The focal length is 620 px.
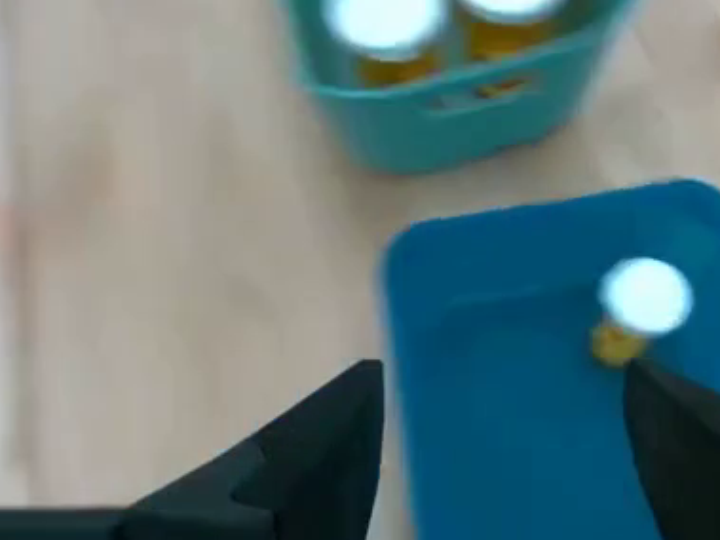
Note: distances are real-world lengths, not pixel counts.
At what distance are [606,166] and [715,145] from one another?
0.176 feet

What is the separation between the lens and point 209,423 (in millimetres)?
272

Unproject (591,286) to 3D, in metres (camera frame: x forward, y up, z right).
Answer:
(0.259, -0.007, 0.102)

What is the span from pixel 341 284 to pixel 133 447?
11.2cm

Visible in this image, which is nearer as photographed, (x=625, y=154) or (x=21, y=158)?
(x=625, y=154)

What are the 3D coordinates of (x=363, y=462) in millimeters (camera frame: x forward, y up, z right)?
(88, -28, 1)

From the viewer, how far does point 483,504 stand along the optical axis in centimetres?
23.6

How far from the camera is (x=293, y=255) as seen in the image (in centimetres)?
29.5

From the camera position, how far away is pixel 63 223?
1.072 feet

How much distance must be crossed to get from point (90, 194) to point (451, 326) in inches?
7.74

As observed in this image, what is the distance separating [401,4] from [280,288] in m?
0.13

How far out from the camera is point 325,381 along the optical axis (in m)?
0.27

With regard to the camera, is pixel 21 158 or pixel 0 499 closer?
pixel 0 499

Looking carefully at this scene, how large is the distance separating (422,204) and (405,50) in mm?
74

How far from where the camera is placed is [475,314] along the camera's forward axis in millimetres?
265

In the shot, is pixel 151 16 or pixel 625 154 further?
pixel 151 16

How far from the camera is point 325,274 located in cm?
28.8

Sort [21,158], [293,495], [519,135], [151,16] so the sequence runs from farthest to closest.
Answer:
[151,16] → [21,158] → [519,135] → [293,495]

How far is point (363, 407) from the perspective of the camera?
0.284ft

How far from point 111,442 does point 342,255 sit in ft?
0.42

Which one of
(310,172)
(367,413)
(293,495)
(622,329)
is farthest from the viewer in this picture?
(310,172)

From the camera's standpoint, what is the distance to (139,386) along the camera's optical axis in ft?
0.94

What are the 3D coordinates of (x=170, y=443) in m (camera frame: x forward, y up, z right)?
(0.273, -0.074, -0.080)
